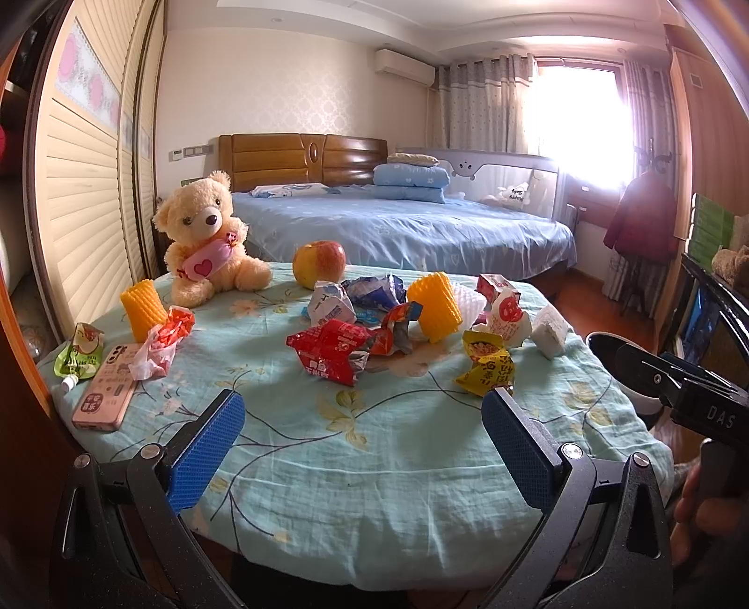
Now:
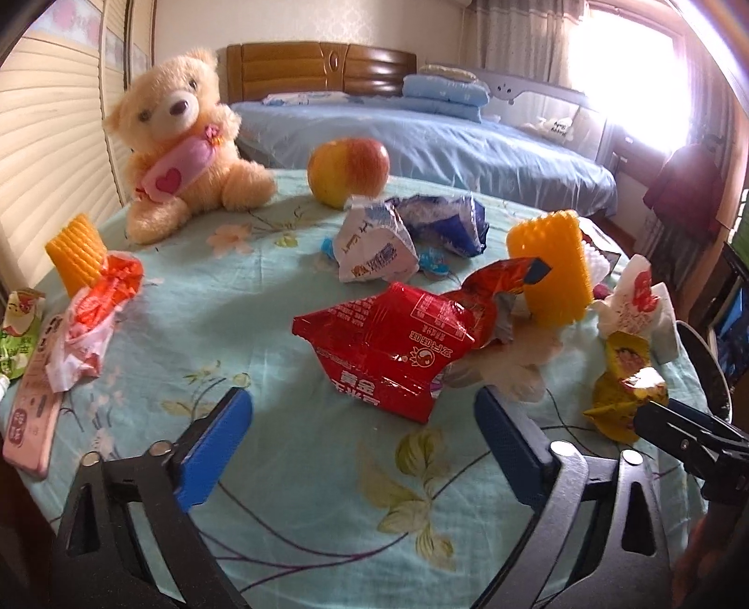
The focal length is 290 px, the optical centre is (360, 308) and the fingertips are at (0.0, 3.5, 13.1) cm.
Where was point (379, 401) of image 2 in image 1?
[328, 374]
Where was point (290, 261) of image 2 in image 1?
[284, 320]
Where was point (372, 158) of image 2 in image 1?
[332, 255]
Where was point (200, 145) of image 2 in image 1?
[224, 246]
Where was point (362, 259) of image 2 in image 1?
[323, 315]
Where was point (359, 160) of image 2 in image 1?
[324, 257]
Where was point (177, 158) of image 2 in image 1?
[209, 253]
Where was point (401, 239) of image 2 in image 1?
[344, 303]
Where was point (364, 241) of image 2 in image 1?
[324, 305]
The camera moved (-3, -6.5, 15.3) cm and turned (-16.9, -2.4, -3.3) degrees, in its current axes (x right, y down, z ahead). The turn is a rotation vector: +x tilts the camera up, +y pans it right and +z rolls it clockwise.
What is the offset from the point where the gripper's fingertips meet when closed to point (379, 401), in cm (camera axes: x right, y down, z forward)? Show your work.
Same point in image 1: (328, 374)
Lens distortion: small
With the camera's turn undone = (328, 374) rotated by (16.9, 2.4, 3.3) degrees = (340, 286)
Parallax in y = 286 - 401 = -115 px
Pixels from centre = 286 - 308 = -22 px
Depth = (focal length × move down - pixels from centre × move ahead) / parallax = (290 × (-6.5) - (-22) × 15.3) / (-115) = (-1885 - (-336.6)) / (-115) = -1548.4 / (-115) = 13.5 cm
Right of the camera ≈ 0.9 cm
Down from the camera ≈ 4.5 cm
Offset = (right, down, depth) - fingertips = (0.9, 4.5, 13.5) - (0.0, 3.5, 13.1) = (0.9, 1.0, 0.4) cm
Is that point where the fingertips would close? maybe
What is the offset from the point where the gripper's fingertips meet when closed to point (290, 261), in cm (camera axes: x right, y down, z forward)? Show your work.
Same point in image 1: (284, 320)
Lens distortion: too large to triangulate
Estimated depth ≈ 23.0 cm
Right of the camera ≈ -5.7 cm
Down from the camera ≈ -3.8 cm
Offset = (right, down, depth) - fingertips = (-5.7, -3.8, 23.0) - (0.0, 3.5, 13.1) = (-5.7, -7.3, 9.9) cm
Is that point where the fingertips would close? no
